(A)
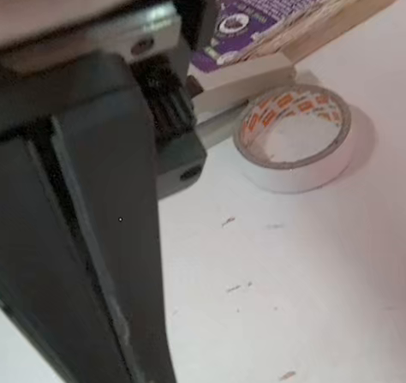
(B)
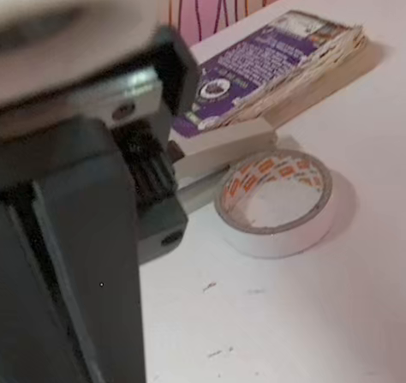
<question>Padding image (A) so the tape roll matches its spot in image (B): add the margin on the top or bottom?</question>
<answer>Top</answer>
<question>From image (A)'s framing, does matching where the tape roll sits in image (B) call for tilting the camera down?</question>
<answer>No</answer>
